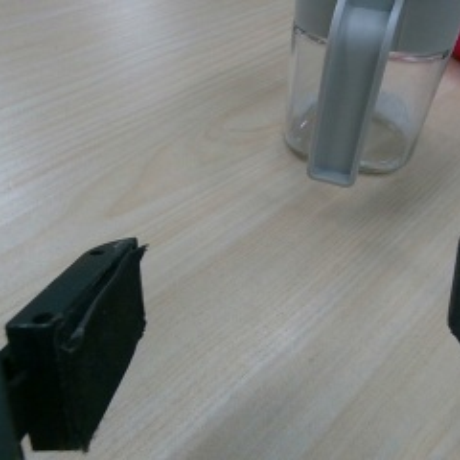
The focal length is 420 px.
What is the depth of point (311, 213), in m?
0.203
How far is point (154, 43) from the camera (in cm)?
31.7
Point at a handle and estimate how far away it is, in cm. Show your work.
Location: (336, 135)
Endpoints: (322, 82), (377, 94)
Apparent size = √((377 - 322)² + (94 - 82)²) = 56 px
Actual size ≈ 2.1 cm
Depth = focal length · actual size / apparent size = 420 · 2.1 / 56 = 15.8 cm
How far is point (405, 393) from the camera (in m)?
0.145
